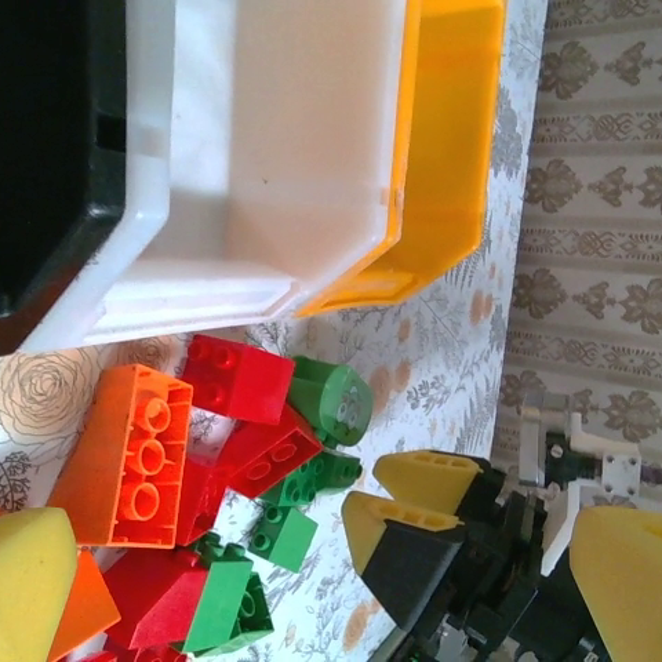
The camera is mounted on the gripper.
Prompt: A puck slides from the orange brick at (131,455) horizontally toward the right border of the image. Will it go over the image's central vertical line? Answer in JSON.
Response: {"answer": "yes"}

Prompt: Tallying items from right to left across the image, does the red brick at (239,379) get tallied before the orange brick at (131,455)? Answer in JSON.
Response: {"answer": "yes"}

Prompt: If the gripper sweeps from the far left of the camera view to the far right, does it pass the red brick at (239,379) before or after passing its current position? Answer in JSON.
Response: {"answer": "before"}

